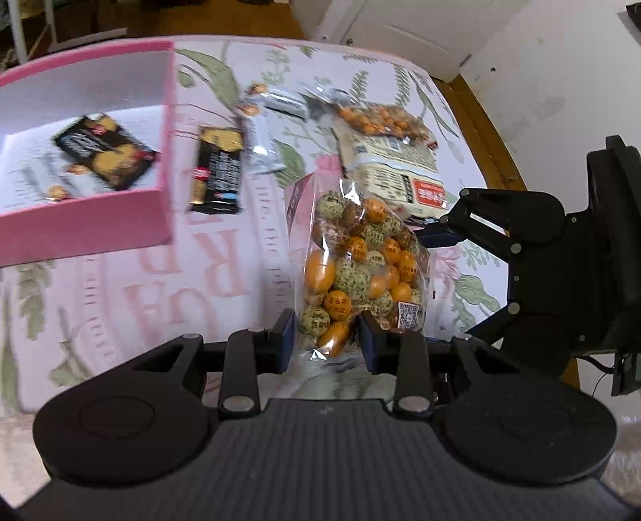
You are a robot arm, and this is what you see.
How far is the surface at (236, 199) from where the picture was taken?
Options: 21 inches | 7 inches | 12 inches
12 inches
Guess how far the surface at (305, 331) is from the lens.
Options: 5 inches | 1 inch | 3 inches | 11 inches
5 inches
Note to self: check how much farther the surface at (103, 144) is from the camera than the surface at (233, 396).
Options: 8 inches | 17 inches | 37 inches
8 inches
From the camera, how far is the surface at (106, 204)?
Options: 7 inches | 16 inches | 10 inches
7 inches
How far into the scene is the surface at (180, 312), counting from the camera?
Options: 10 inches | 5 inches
10 inches
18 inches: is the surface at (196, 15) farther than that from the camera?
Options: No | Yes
Yes
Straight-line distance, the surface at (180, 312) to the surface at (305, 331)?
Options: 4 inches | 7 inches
7 inches
